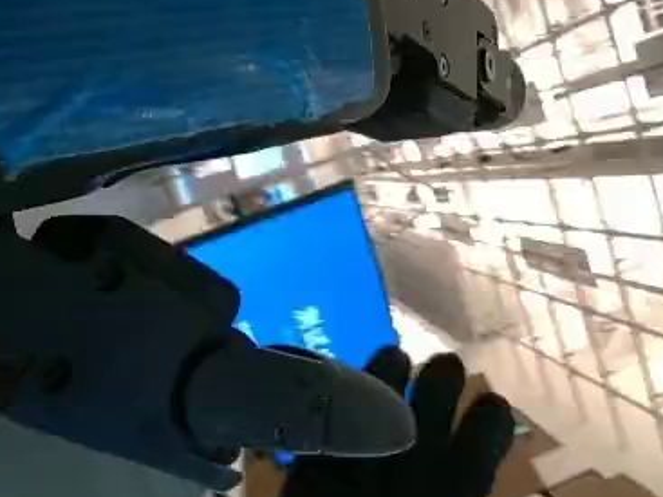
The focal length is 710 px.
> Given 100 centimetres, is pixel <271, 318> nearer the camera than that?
Nope.
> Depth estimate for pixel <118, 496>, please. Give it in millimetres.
Around 1095 millimetres.
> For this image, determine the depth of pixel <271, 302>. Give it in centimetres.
That's 148.7 centimetres.
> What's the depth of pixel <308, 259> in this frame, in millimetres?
1494 millimetres from the camera.
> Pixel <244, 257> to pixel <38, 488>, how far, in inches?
Looks like 22.1 inches.
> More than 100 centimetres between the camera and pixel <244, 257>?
Yep.
